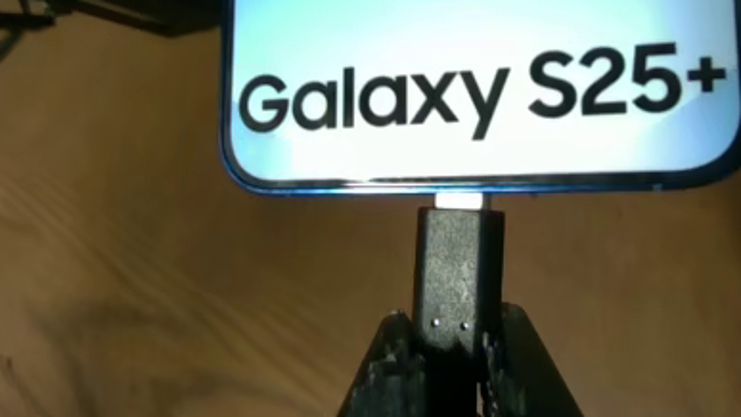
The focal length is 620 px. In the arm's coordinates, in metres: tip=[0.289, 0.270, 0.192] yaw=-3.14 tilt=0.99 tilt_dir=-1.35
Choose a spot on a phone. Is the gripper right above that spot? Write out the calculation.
Phone: pixel (487, 33)
Going straight down, the gripper lands at: (438, 373)
Gap right in the image ≈ 0.017 m
Gap up in the image ≈ 0.037 m
Image right, in the arm's axes = (cos(yaw), sin(yaw)) = (cos(-3.14), sin(-3.14)) = (-1.000, -0.002)
Image up, in the arm's axes = (-sin(yaw), cos(yaw)) = (0.002, -1.000)
Move = gap right * image right + gap up * image up = 0.017 * (-1.000, -0.002) + 0.037 * (0.002, -1.000) = (-0.017, -0.037) m
Target = tip + move = (0.289, 0.270) + (-0.017, -0.037) = (0.272, 0.233) m
Length of the move = sqrt((-0.017)^2 + (-0.037)^2) = 0.041 m
Lined up (within 0.02 m)? 0.041 >= 0.02, so no
